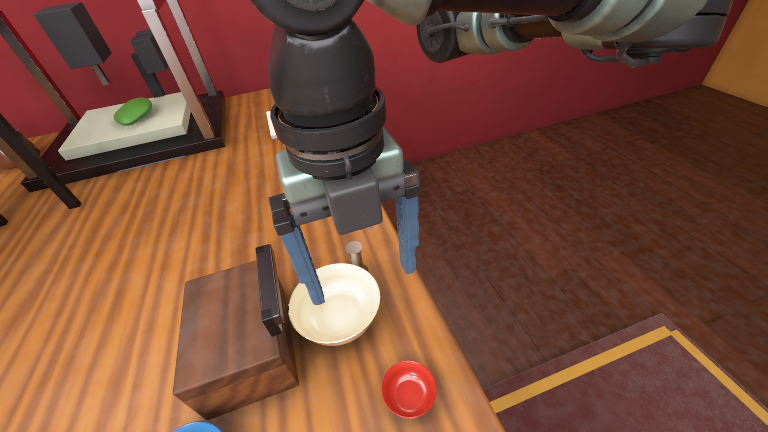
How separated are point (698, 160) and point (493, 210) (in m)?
1.47

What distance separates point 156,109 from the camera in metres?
1.34

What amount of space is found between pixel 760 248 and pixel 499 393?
5.196 ft

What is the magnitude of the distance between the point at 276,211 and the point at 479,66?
2.26m

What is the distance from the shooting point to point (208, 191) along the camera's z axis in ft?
3.49

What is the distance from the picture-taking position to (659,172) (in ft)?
7.14

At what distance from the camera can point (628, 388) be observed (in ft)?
4.10

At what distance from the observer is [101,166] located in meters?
1.16

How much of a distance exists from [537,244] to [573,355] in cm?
62.2

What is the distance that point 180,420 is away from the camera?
1.906ft

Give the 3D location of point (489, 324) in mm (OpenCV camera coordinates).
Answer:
(469, 483, 1508)

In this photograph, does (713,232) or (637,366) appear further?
(713,232)

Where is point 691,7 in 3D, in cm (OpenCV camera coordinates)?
(20.8, -14.1, 23.0)

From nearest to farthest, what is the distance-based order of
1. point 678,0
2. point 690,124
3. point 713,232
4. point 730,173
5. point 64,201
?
point 678,0 → point 64,201 → point 713,232 → point 730,173 → point 690,124

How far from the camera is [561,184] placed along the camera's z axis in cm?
216.6

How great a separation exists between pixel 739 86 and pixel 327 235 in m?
3.75

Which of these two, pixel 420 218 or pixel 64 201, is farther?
pixel 420 218

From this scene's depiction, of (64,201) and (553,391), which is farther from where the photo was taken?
(553,391)

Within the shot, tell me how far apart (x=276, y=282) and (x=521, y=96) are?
2403mm

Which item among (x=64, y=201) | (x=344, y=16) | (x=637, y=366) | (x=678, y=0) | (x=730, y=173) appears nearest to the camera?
(x=344, y=16)

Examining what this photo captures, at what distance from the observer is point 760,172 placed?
82.69 inches

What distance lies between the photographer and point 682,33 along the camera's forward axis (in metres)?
0.25

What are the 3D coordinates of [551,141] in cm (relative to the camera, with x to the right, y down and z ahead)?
(125.3, -55.7, 253.6)
